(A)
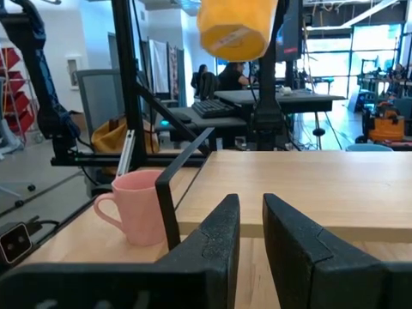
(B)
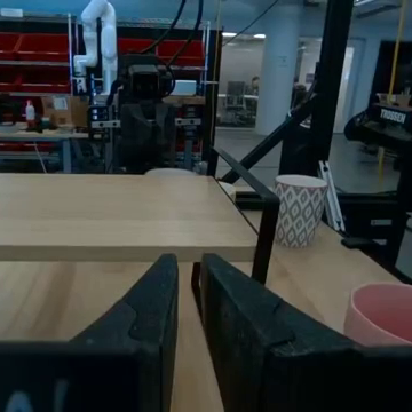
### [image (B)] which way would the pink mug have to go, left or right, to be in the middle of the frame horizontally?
left

